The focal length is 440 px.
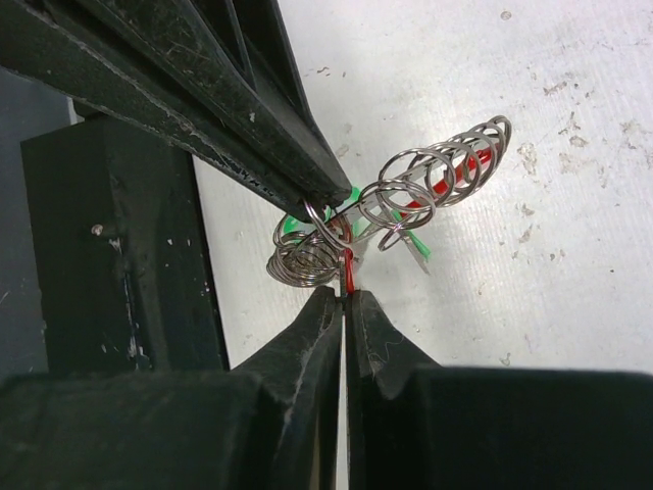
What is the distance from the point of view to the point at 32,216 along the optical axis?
13.86 inches

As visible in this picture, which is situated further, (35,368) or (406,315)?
(35,368)

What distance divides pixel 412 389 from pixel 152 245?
0.318m

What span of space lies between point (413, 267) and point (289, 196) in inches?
7.23

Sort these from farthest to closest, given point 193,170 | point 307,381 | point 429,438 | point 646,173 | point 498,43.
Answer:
point 193,170 > point 498,43 > point 646,173 > point 307,381 > point 429,438

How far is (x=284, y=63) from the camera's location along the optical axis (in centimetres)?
13.3

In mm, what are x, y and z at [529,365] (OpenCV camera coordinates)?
(125, 75, 265)

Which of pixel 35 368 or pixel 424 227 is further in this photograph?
pixel 35 368

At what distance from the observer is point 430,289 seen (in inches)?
11.15

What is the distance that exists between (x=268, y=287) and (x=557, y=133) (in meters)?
0.216

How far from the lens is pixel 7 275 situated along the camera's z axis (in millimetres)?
352

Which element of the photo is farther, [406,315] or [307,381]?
[406,315]

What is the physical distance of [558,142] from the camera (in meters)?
0.276

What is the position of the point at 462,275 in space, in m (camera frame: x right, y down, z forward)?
(0.088, 0.019, 0.280)

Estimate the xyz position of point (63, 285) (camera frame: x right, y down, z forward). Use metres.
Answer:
(-0.195, 0.030, 0.339)

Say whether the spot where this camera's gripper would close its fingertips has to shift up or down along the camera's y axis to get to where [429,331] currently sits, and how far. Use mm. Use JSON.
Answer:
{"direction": "down", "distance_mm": 37}

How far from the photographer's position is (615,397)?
0.032m

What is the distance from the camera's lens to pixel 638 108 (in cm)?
26.8

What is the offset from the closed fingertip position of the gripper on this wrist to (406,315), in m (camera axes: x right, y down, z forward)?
(0.046, 0.028, 0.135)

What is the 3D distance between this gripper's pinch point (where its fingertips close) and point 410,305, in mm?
146

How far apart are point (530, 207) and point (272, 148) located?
22.0 centimetres

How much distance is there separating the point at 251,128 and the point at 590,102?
261 mm

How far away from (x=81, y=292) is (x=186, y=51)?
293mm

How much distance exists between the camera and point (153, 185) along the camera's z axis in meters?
0.333

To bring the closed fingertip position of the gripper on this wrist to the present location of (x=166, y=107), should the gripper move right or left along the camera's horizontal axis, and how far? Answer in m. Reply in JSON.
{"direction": "left", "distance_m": 0.042}

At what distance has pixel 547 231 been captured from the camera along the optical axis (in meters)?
0.272

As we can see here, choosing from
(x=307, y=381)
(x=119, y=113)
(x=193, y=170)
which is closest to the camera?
(x=307, y=381)
